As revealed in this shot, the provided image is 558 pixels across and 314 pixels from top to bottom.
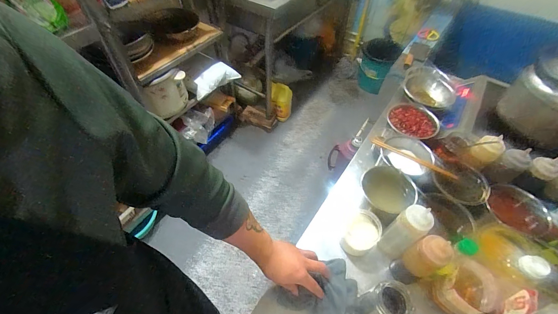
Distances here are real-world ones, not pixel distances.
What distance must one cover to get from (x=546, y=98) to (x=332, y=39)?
1981 millimetres

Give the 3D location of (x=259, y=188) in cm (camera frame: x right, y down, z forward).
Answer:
(-12.4, 19.5, 161.1)

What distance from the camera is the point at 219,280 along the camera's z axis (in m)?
1.272

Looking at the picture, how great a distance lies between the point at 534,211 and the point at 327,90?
5.703 feet

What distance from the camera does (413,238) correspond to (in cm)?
52.6

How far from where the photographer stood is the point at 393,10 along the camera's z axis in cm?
204.2

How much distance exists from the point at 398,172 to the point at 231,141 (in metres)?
1.351

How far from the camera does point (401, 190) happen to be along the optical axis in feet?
2.101

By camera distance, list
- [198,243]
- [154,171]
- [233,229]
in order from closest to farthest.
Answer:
[154,171], [233,229], [198,243]

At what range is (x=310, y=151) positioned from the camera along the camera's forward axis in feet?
5.843

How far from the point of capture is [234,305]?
1209 mm

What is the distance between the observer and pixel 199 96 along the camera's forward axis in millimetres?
1402

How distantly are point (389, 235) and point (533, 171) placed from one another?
38.9 centimetres

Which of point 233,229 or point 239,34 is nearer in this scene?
point 233,229

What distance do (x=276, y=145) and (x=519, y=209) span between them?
4.495 feet

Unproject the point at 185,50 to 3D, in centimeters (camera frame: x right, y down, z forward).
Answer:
(-45.4, -51.4, 125.7)

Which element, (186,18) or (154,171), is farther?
(186,18)

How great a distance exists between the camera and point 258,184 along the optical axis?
5.347 feet

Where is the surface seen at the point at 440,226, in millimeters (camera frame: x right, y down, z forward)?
(398, 171, 641)

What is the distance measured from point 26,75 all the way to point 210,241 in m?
1.338

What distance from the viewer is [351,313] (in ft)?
1.761

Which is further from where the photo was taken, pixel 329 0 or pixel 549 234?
pixel 329 0

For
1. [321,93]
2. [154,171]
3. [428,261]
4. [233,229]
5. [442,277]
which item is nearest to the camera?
[154,171]
